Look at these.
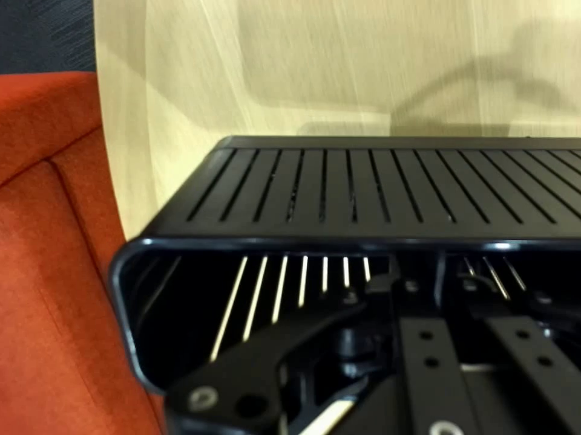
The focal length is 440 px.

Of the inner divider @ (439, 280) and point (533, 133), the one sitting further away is point (533, 133).
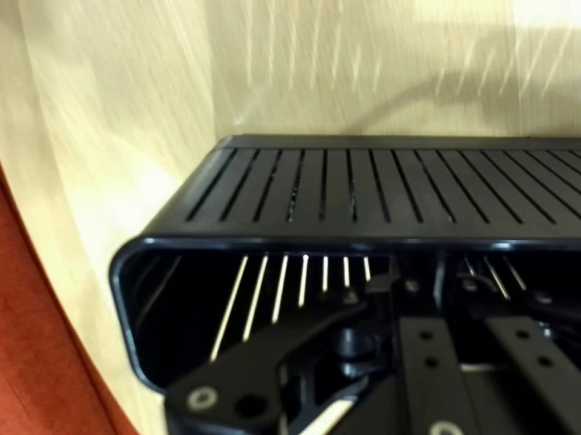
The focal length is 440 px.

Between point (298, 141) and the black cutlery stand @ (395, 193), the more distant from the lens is point (298, 141).
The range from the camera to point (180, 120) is 222 millimetres.
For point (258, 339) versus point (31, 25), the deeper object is point (31, 25).
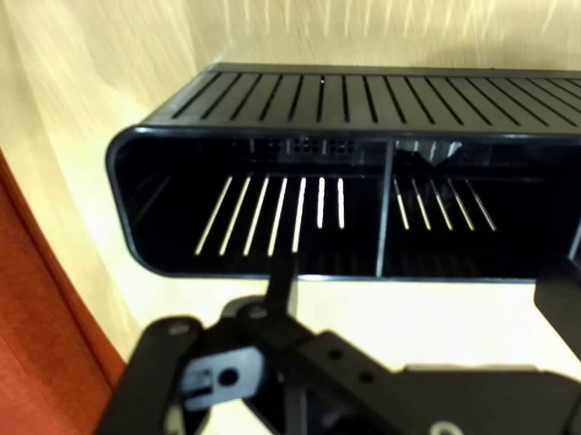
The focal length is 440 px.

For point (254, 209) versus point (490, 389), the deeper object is point (254, 209).
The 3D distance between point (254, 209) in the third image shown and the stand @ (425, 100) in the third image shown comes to 92 millimetres.
